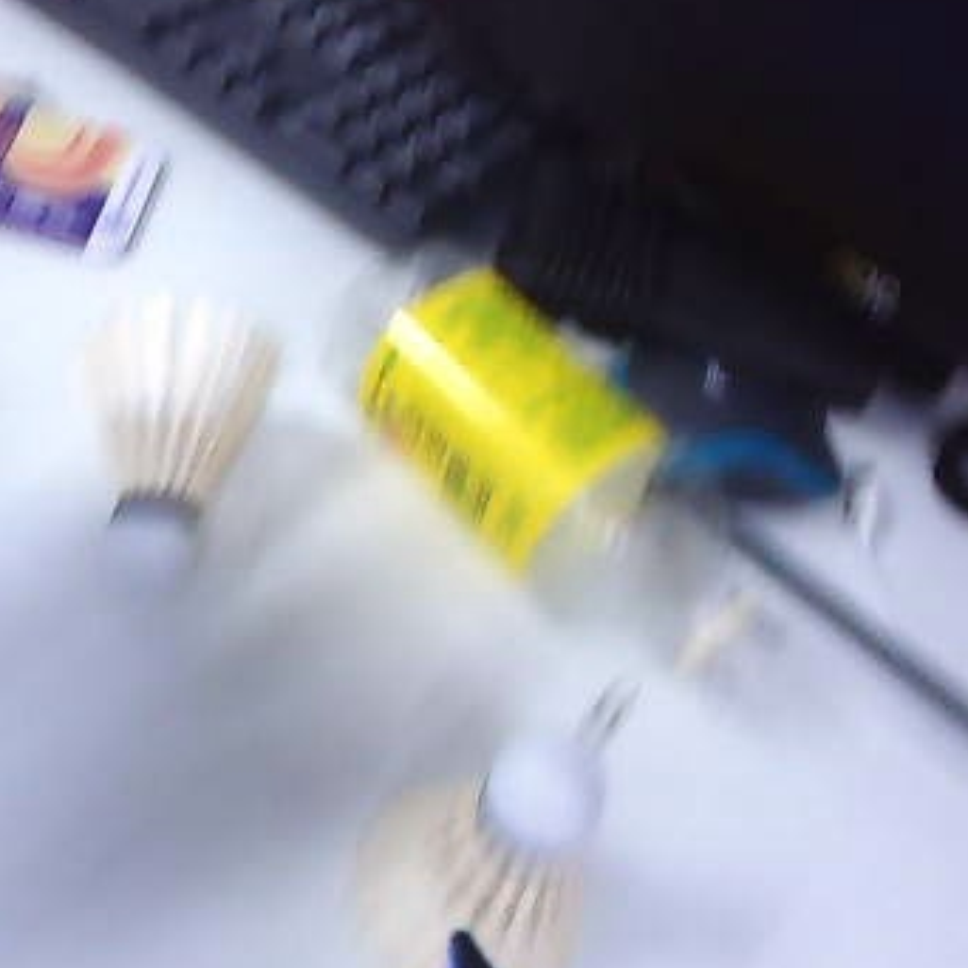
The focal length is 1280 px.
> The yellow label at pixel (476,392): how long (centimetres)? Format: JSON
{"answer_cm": 8.2}
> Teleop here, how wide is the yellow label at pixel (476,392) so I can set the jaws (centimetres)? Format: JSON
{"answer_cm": 5.8}
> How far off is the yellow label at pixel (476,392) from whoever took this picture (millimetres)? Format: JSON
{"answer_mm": 395}
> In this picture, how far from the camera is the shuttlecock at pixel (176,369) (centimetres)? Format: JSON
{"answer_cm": 38.8}
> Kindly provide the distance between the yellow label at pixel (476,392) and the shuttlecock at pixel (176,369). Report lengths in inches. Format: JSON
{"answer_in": 3.6}
